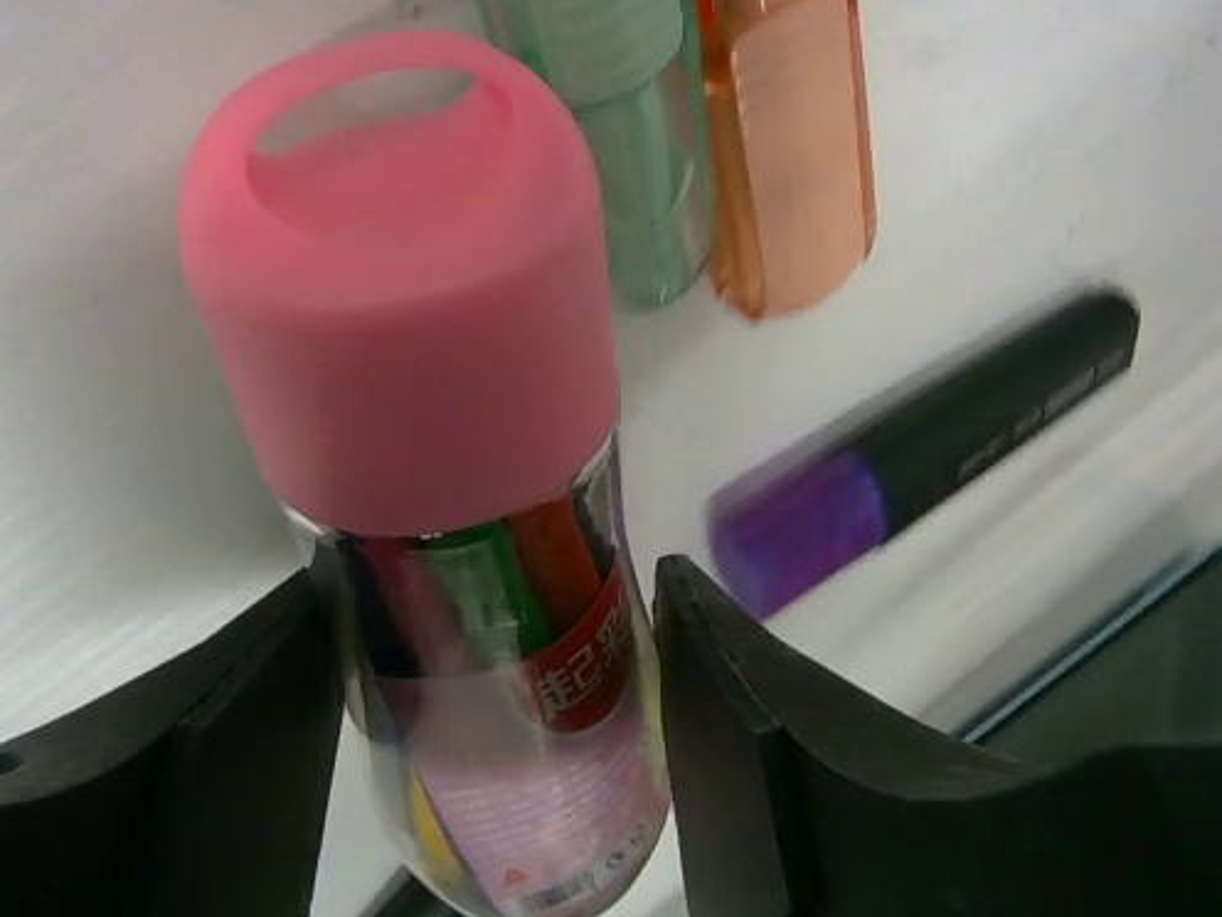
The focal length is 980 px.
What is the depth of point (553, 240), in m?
0.10
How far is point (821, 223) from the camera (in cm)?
14.7
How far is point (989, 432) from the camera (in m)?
0.20
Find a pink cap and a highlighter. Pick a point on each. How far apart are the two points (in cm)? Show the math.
Pink cap: at (397, 274), depth ≈ 9.1 cm
Highlighter: at (787, 526), depth ≈ 18.9 cm
Difference across the image ≈ 6.9 cm
Depth difference = 18.9 - 9.1 = 9.8 cm
Distance = √(difference across the image² + depth difference²) = √(6.9² + 9.8²) = 12.0 cm
